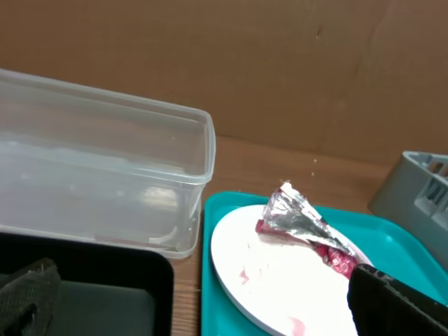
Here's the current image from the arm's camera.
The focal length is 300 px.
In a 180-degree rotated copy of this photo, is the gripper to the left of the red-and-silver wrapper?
no
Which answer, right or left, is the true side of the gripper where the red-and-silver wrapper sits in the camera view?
right
